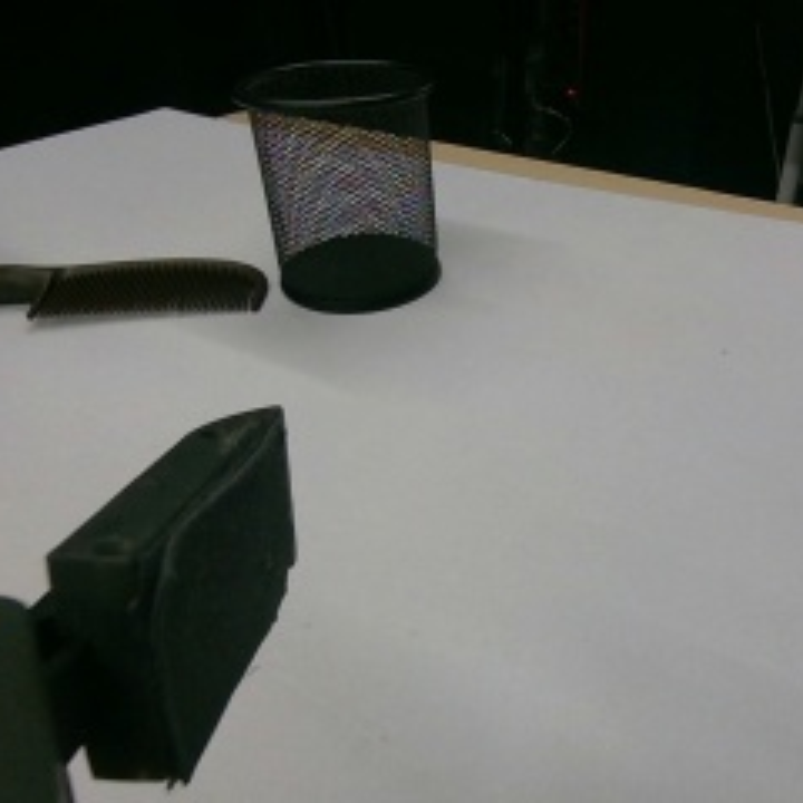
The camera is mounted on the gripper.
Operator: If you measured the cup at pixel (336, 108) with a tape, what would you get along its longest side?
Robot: 12.6 cm.
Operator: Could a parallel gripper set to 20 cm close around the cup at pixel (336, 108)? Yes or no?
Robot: Yes.
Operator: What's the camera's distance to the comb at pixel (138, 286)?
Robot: 36.3 cm.
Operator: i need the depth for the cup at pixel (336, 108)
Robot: 29.3 cm.
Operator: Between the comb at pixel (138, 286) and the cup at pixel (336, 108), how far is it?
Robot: 14.8 cm.
